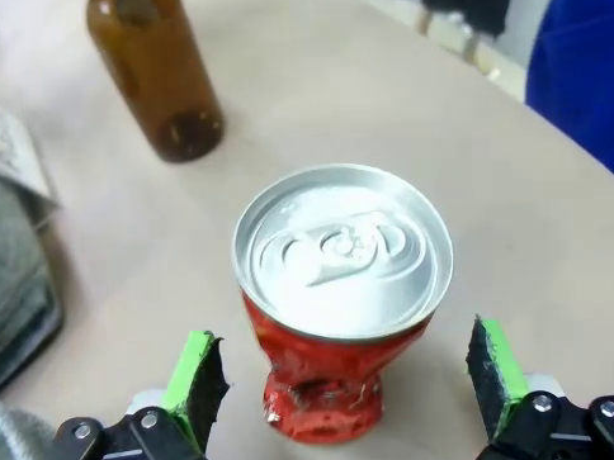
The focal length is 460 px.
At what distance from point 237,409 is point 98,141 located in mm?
226

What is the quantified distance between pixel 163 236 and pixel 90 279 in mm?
53

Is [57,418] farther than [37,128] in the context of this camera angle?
No

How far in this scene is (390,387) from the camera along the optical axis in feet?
0.674

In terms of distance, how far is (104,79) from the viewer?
36.0 cm

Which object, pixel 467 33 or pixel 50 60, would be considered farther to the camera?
pixel 467 33

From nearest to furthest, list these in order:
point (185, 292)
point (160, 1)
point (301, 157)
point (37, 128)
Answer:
point (160, 1)
point (185, 292)
point (301, 157)
point (37, 128)

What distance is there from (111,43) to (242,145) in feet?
0.363

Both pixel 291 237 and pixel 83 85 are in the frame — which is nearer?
pixel 291 237

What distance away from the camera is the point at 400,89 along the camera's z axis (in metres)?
0.304

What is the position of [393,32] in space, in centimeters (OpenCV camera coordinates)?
(6.7, -15.7, 33.8)

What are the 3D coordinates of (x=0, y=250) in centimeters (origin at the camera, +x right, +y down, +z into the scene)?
(-15.2, 1.0, 19.4)

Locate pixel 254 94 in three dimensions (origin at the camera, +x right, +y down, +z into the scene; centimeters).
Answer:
(-3.8, -9.7, 32.0)

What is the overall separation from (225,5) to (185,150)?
189 millimetres

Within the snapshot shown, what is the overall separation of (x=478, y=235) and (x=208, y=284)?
15.0 centimetres

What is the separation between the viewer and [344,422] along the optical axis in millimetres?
172

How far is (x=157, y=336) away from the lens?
0.771 ft

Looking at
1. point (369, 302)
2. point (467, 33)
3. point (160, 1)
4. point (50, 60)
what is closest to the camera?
point (369, 302)

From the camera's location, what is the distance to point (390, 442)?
0.192 m

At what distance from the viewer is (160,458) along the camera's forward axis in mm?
85

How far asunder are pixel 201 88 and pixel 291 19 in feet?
0.477

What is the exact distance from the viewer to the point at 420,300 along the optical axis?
0.361 feet

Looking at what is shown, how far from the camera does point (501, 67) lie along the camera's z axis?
1516mm
